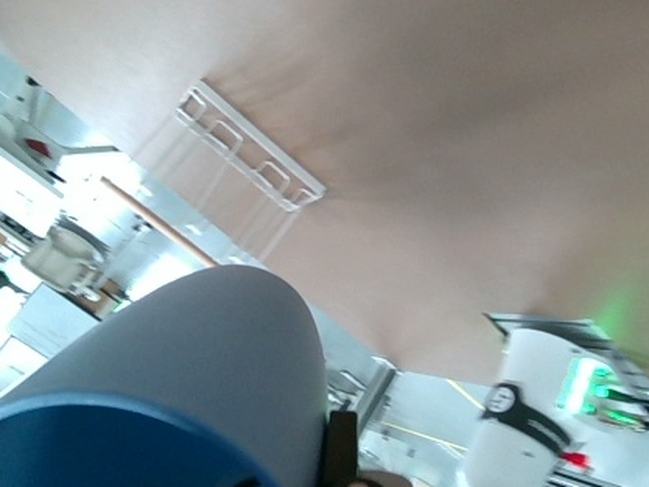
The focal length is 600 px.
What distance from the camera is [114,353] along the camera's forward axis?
12.0 centimetres

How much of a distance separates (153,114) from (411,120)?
0.548 m

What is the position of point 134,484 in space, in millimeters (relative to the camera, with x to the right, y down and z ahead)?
(-53, 67, 173)

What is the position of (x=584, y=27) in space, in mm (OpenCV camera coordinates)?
(175, -146, 389)

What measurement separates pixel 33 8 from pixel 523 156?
0.777 m

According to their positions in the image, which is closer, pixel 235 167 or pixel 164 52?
pixel 164 52

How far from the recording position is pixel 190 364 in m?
0.120

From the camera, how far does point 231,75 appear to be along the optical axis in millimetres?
737

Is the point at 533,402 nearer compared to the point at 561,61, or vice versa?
the point at 561,61

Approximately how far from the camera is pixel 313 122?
715 millimetres

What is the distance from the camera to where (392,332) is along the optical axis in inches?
49.15

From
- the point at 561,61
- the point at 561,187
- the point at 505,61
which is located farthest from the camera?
the point at 561,187

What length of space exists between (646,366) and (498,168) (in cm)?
38.1

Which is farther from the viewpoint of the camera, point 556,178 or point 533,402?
point 533,402

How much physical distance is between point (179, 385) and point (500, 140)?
48.1 centimetres

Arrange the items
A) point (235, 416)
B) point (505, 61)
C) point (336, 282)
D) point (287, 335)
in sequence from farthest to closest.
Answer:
1. point (336, 282)
2. point (505, 61)
3. point (287, 335)
4. point (235, 416)

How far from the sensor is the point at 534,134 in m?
0.506

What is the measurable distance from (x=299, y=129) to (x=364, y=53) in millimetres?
216

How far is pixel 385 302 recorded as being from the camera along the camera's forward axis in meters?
1.122

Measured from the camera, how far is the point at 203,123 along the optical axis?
0.877m

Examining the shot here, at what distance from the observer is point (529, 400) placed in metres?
0.770

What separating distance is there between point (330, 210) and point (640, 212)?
48.2 centimetres

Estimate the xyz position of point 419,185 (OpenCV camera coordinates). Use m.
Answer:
(0.111, -0.067, 0.697)
